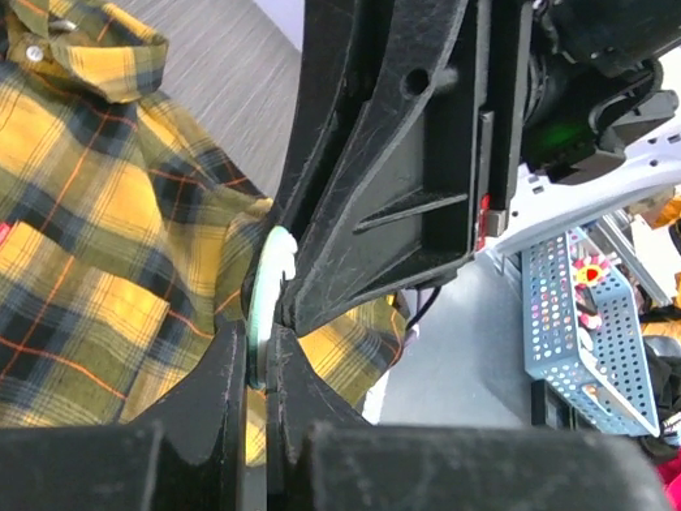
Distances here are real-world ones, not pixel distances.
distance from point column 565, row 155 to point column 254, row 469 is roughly 31.4 centimeters
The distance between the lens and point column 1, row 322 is 33.0 centimeters.
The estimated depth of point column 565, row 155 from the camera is 30.0 centimeters.
